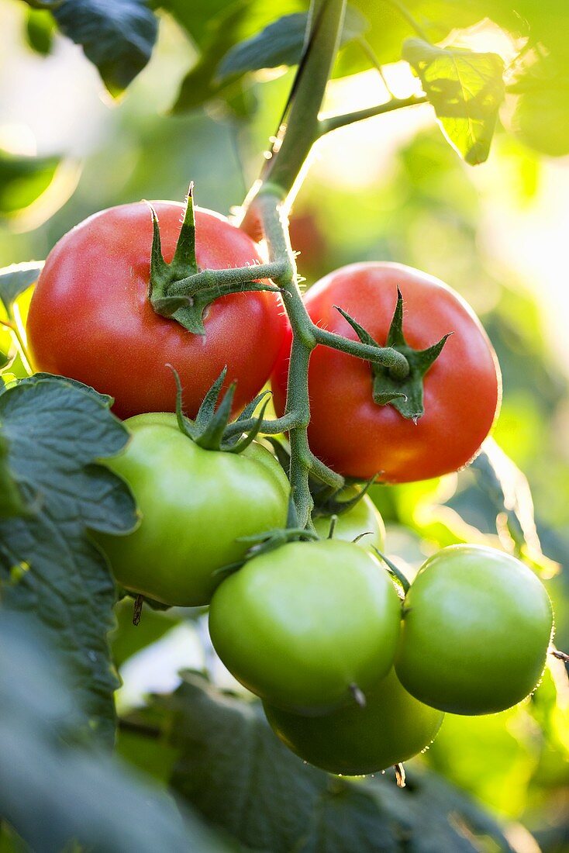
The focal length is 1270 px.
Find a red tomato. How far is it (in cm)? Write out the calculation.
Position in the image: (125, 319)
Opposite edges: (35, 291), (281, 342)
Span in pixels = √((281 − 35)² + (342 − 291)²) = 251 px
True span ≈ 7.7 cm
Distance from the camera = focal length × true span ÷ span in pixels = 1270 × 7.7 ÷ 251 = 39.0 cm
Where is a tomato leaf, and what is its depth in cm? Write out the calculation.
Position in the image: (281, 43)
Opposite edges: (218, 67), (362, 16)
Span in pixels = √((362 − 218)² + (67 − 16)²) = 153 px
True span ≈ 6.0 cm
Distance from the camera = focal length × true span ÷ span in pixels = 1270 × 6.0 ÷ 153 = 49.8 cm
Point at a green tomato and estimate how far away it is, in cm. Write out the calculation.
Position in the image: (190, 510)
Opposite edges: (139, 592), (253, 442)
Span in pixels = √((253 − 139)² + (592 − 442)²) = 188 px
True span ≈ 5.1 cm
Distance from the camera = focal length × true span ÷ span in pixels = 1270 × 5.1 ÷ 188 = 34.5 cm
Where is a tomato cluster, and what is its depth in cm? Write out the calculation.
Position in the image: (237, 505)
Opposite edges: (109, 211), (455, 709)
Span in pixels = √((455 − 109)² + (709 − 211)²) = 606 px
True span ≈ 17.4 cm
Distance from the camera = focal length × true span ÷ span in pixels = 1270 × 17.4 ÷ 606 = 36.5 cm
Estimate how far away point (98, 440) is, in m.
0.337
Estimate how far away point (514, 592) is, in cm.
34.6
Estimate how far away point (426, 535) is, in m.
0.598
